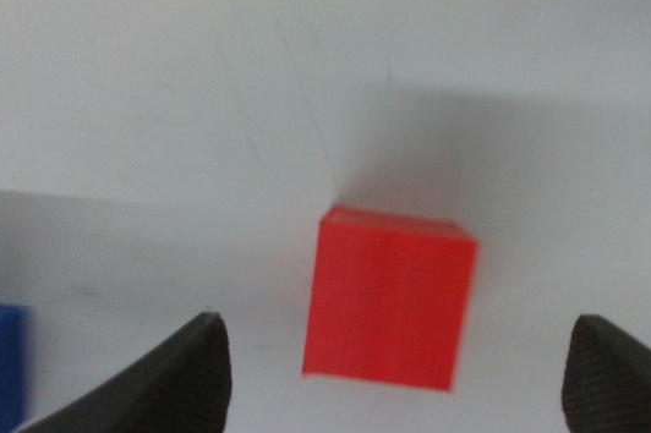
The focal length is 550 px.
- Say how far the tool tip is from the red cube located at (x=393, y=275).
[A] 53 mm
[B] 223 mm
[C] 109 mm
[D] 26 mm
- A
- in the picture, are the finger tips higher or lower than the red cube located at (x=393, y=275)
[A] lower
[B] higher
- A
